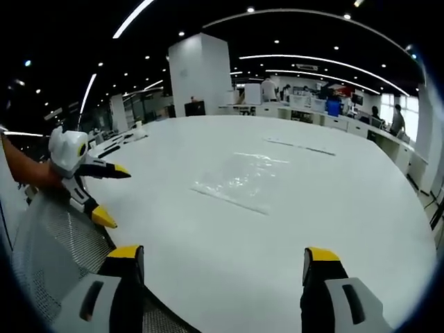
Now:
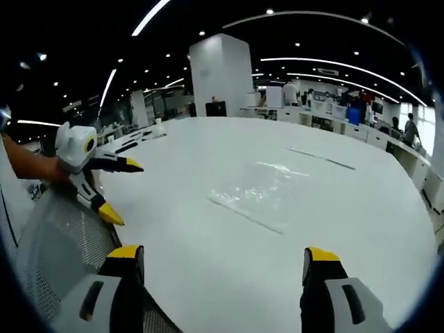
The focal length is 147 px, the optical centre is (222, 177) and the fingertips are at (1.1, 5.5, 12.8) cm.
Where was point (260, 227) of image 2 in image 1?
[244, 210]
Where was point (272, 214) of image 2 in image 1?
[256, 197]
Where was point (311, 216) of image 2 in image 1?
[294, 197]
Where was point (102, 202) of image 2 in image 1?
[95, 205]
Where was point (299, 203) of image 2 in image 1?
[281, 187]
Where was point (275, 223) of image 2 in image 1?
[258, 205]
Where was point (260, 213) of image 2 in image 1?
[244, 198]
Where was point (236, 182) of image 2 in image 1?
[218, 172]
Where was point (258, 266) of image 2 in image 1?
[247, 246]
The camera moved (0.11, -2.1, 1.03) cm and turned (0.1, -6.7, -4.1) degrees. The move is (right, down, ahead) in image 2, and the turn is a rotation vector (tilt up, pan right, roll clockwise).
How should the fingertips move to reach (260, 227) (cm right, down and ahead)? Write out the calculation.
In image 1: (244, 210)
Lens distortion: too large to triangulate
Depth by eye ≈ 22.6 cm
Right of the camera ≈ 6.2 cm
Down from the camera ≈ 8.3 cm
From the fingertips = (right, down, depth) - fingertips = (6.2, 8.3, 22.6) - (1.1, 5.5, 12.8) = (5.1, 2.8, 9.8) cm
Is that point where the fingertips would close? no
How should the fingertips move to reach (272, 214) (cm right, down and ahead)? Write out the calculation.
In image 1: (256, 197)
Lens distortion: too large to triangulate
Depth by eye ≈ 24.9 cm
Right of the camera ≈ 9.1 cm
Down from the camera ≈ 6.7 cm
From the fingertips = (right, down, depth) - fingertips = (9.1, 6.7, 24.9) - (1.1, 5.5, 12.8) = (8.0, 1.2, 12.1) cm
Is that point where the fingertips would close? no
